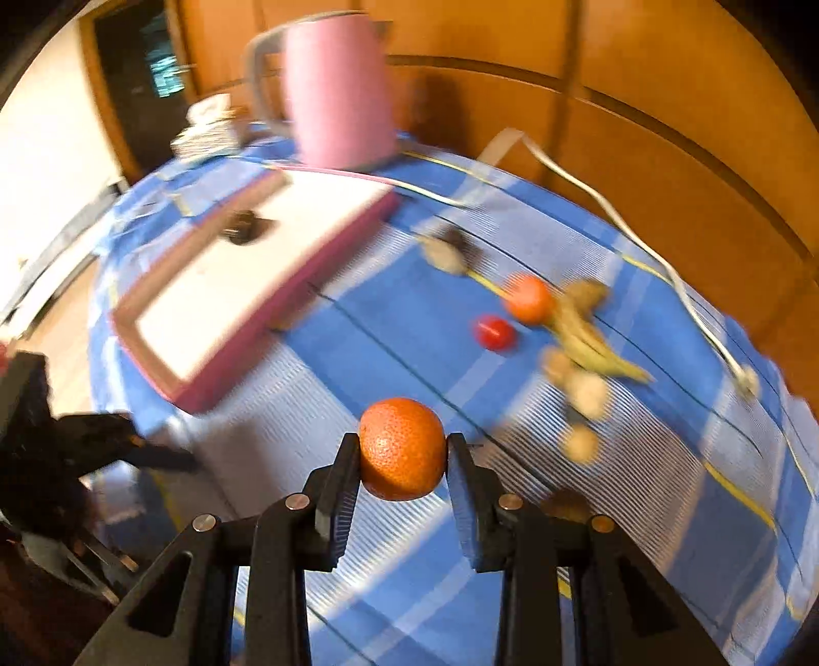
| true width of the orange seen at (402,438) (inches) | 1.2 |
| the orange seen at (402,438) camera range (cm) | 10.5 |
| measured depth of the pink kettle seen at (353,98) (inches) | 11.1 |
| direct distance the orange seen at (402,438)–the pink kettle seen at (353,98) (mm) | 387 |
